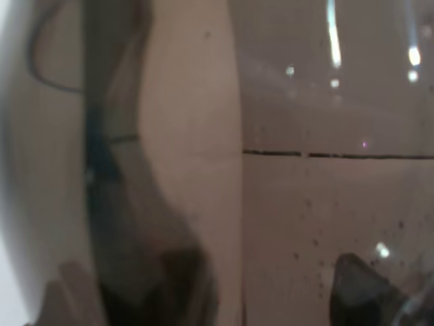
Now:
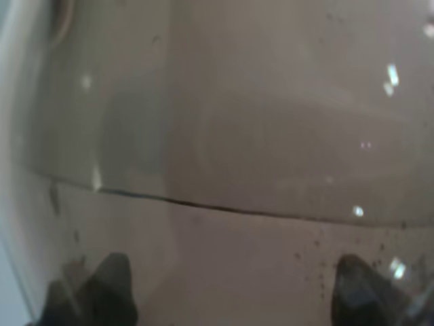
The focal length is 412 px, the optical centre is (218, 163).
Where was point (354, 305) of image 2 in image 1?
on the gripper
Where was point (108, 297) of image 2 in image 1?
on the gripper
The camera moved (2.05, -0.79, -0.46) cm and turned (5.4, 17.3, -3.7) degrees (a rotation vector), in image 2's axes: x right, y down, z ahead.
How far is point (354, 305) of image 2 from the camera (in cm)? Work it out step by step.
Same point in image 1: it moves with the camera, so can't triangulate
Depth ~ 10.4 cm
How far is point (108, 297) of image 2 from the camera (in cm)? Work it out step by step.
Same point in image 1: it moves with the camera, so can't triangulate
Depth ~ 9.7 cm
